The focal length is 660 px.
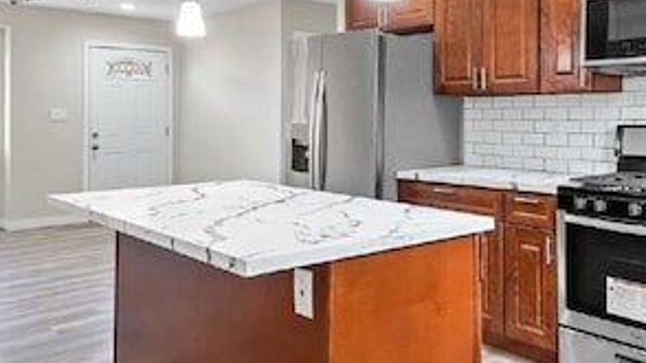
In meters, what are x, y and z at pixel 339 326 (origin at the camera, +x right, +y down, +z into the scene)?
(0.05, 0.39, 1.85)

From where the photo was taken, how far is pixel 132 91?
799 centimetres

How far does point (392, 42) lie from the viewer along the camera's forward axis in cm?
372

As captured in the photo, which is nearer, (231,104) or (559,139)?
(559,139)

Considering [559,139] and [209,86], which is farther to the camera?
[209,86]

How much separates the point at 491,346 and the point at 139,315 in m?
1.80

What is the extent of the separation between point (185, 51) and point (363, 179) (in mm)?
4999

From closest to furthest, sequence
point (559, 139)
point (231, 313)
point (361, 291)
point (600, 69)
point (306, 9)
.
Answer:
point (361, 291) < point (231, 313) < point (600, 69) < point (559, 139) < point (306, 9)

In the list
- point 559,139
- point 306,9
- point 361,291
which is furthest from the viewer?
point 306,9

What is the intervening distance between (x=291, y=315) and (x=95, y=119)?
6.40m

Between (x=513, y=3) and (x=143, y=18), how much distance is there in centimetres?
554

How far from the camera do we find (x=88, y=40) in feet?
24.9

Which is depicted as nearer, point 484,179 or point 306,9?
point 484,179

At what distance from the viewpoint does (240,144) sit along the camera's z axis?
23.3 feet

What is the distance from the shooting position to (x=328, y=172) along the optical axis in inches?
160

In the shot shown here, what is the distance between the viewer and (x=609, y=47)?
9.63 feet

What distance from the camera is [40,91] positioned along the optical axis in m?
7.39

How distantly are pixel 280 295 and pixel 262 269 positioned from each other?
47 cm

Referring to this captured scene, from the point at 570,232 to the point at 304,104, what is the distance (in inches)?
77.4

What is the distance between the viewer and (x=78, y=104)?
7.65 meters

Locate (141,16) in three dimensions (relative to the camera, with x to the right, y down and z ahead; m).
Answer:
(-2.09, -1.93, 7.82)

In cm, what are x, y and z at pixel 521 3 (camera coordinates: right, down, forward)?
(106, -95, 340)

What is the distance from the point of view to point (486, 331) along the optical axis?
11.5ft
